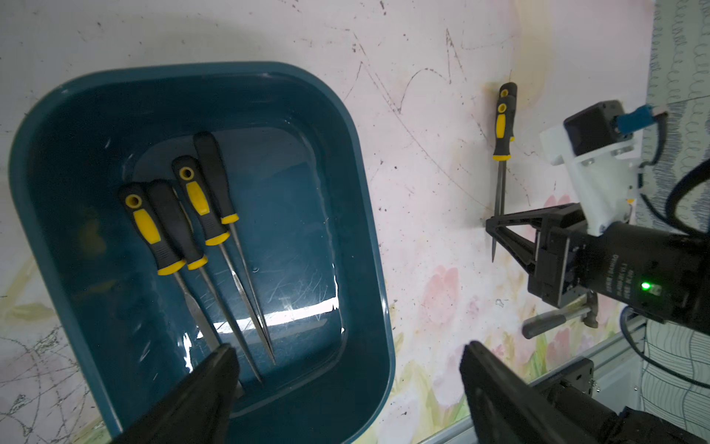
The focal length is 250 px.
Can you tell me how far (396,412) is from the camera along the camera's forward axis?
28.3 cm

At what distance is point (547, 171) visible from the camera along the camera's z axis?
0.347 meters

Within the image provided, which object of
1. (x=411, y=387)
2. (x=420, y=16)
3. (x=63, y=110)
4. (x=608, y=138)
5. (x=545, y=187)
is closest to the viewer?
(x=63, y=110)

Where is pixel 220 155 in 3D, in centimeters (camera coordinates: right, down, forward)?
(-9.2, -4.0, 17.8)

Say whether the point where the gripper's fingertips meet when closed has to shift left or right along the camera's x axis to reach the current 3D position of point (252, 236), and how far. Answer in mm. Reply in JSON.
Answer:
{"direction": "left", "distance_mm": 79}

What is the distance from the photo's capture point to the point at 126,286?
0.528 ft

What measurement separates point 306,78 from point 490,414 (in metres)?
0.167

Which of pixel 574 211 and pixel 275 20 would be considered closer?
pixel 275 20

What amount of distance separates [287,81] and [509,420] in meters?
0.173

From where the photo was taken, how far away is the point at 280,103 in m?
0.180

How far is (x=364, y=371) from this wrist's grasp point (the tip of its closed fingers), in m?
0.136

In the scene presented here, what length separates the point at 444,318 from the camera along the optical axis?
299mm

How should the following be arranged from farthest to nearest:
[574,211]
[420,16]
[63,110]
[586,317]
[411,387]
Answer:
[586,317] → [411,387] → [420,16] → [574,211] → [63,110]

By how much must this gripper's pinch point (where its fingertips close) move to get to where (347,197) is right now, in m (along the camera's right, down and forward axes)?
(-0.002, -0.063, 0.091)

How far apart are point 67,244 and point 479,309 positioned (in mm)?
378

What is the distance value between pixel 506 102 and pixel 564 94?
142mm

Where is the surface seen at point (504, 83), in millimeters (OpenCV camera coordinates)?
(186, -149, 299)

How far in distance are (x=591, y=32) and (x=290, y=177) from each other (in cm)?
47.3

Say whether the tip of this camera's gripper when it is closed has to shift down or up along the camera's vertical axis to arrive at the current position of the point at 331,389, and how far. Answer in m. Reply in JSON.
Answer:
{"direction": "down", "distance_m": 0.090}

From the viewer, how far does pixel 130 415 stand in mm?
136

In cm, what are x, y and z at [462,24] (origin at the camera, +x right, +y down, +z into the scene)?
(12.1, -19.2, 26.7)

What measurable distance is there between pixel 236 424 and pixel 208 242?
14.0 centimetres

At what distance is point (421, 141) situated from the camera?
0.261 metres

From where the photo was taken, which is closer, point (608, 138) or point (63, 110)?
point (63, 110)

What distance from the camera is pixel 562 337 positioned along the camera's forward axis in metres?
0.401

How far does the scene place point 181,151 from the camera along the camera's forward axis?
17.9 centimetres

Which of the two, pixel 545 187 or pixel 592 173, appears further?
pixel 545 187
